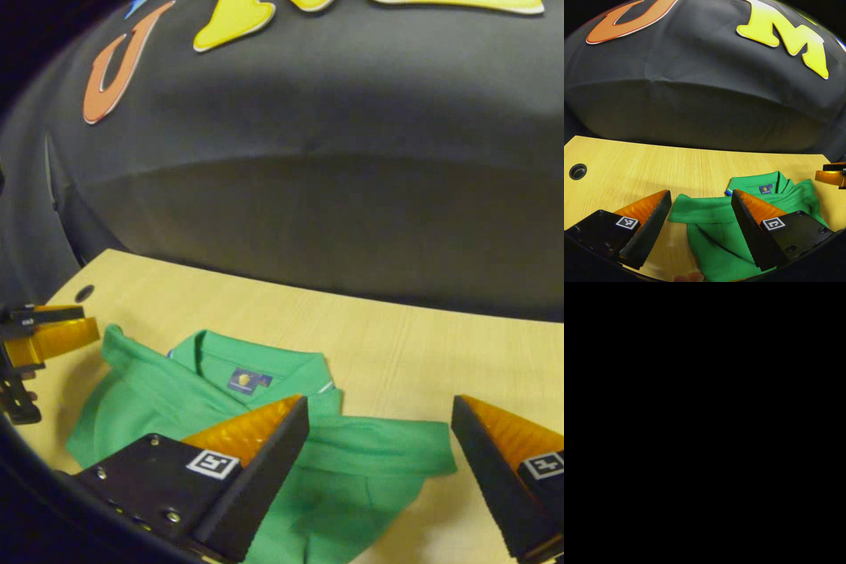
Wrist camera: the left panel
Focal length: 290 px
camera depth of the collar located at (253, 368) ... 26.6 centimetres
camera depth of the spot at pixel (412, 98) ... 15.1 centimetres
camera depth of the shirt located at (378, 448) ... 17.0 centimetres
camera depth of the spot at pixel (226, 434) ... 10.5 centimetres
